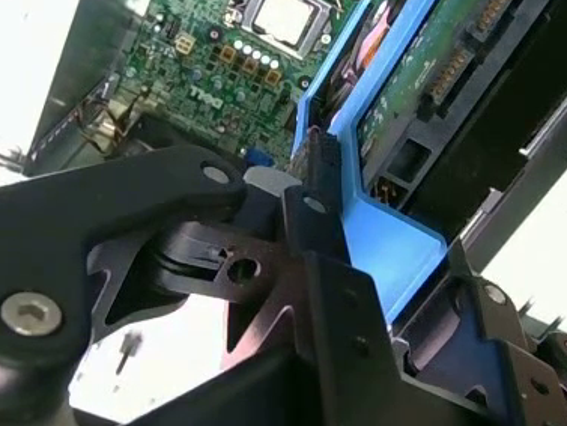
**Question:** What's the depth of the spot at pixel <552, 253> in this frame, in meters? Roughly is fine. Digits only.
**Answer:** 0.53

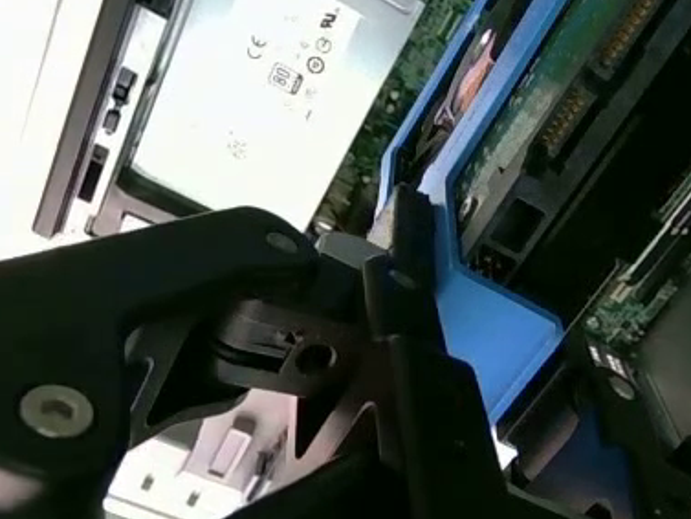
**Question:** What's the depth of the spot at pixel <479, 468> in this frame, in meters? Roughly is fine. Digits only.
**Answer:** 0.08

